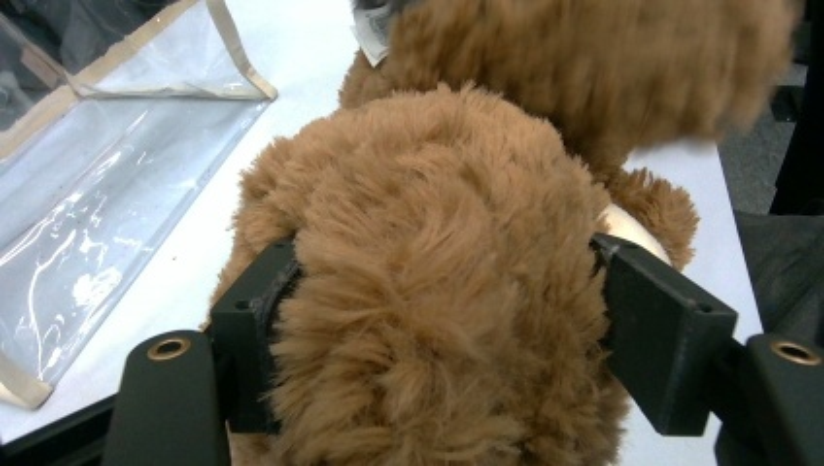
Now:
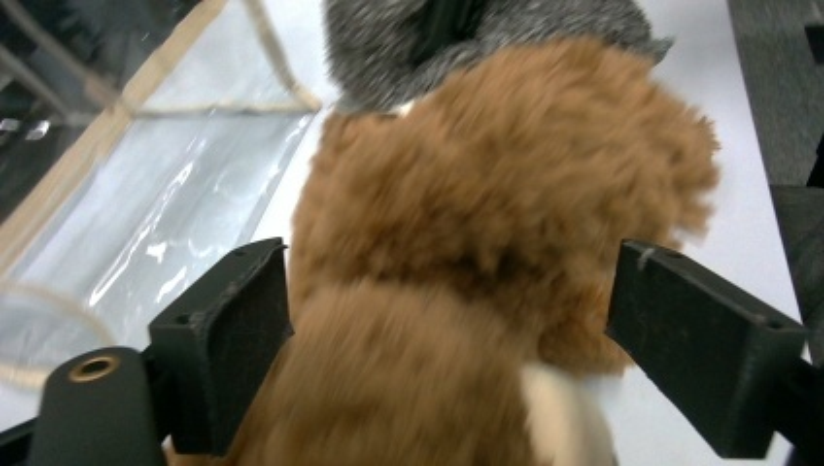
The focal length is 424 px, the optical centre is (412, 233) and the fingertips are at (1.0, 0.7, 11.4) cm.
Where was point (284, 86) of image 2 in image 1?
[240, 70]
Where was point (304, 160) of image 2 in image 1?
[251, 147]
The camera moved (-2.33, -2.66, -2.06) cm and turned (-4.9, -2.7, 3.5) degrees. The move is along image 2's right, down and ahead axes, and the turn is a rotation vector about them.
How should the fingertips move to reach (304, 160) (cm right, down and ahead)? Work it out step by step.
Match in image 1: (251, 147)
Lens distortion: small
With the camera's turn undone = (251, 147) rotated by (4.9, 2.7, -3.5) degrees = (264, 120)
Shift in x = 264 − 304 = -40 px
Pixels from centre = 264 − 412 = -148 px
Depth = (focal length × move right − pixels from centre × move ahead) ÷ shift = (424 × (-2.33) − (-148) × (-2.06)) ÷ (-40) = (-987.92 − 304.88) ÷ (-40) = -1292.8 ÷ (-40) = 32.3 cm
Right of the camera = (x − centre x) × depth ÷ focal length = (304 − 412) × 32.3 ÷ 424 = -8.2 cm
Down from the camera = (y − centre y) × depth ÷ focal length = (160 − 233) × 32.3 ÷ 424 = -5.6 cm
From the fingertips = (right, down, depth) − fingertips = (-8.2, -5.6, 32.3) − (1.0, 0.7, 11.4) = (-9.2, -6.3, 20.9) cm
If I closed now, would that point be between the fingertips? no
